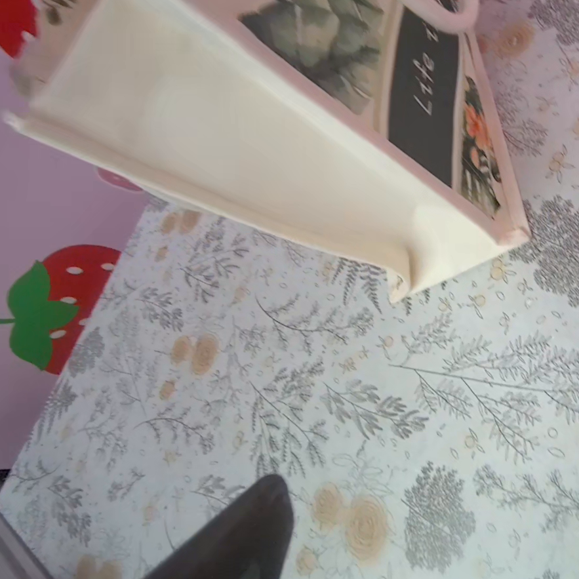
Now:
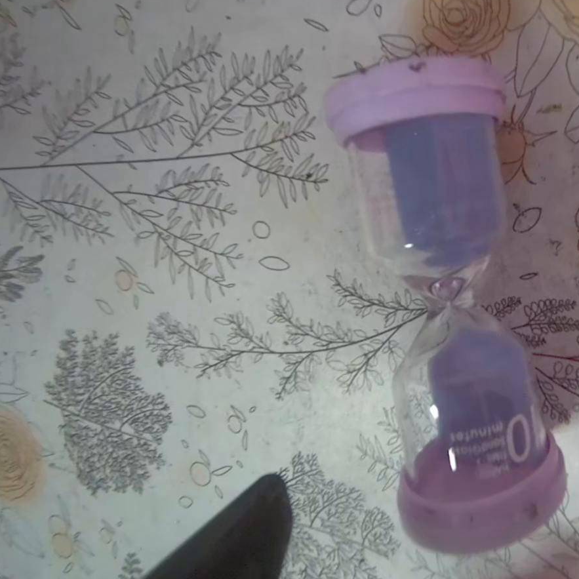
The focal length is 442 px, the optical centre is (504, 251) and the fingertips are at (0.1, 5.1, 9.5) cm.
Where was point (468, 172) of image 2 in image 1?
out of view
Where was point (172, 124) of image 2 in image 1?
[517, 370]
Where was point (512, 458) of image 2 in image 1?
out of view
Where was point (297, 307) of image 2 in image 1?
[564, 480]
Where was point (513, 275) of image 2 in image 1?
out of view
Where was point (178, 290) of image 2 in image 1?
[498, 454]
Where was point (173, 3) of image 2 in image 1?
[531, 318]
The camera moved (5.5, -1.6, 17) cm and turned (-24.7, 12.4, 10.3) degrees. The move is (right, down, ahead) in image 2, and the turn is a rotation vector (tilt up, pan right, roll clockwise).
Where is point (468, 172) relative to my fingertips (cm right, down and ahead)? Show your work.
In image 1: out of view, so can't triangulate
Estimated depth ≈ 10.2 cm
Right of the camera = (x − centre x) × depth ÷ focal length = (468 − 504) × 10.2 ÷ 442 = -0.8 cm
Down from the camera = (y − centre y) × depth ÷ focal length = (172 − 251) × 10.2 ÷ 442 = -1.8 cm
From the fingertips = (right, down, depth) − fingertips = (-0.8, -1.8, 10.2) − (0.1, 5.1, 9.5) = (-0.9, -6.9, 0.7) cm
Would closing now pinch that exact spot? no
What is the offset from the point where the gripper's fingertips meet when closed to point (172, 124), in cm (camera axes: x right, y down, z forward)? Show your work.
In image 1: (517, 370)
Lens distortion: small
With the camera's turn undone = (517, 370) rotated by (24.7, -12.4, -10.3) degrees = (424, 181)
Shift in x = 424 − 172 = 252 px
Pixels from centre = 424 − 504 = -80 px
Depth = (focal length × move right − pixels from centre × move ahead) ÷ shift = (442 × 5.5 − (-80) × 17) ÷ 252 = (2431 − (-1360)) ÷ 252 = 3791 ÷ 252 = 15.0 cm
Right of the camera ≈ -11.3 cm
Down from the camera ≈ -4.0 cm
From the fingertips = (right, down, depth) − fingertips = (-11.3, -4.0, 15.0) − (0.1, 5.1, 9.5) = (-11.4, -9.1, 5.5) cm
Would closing now pinch that exact spot? no
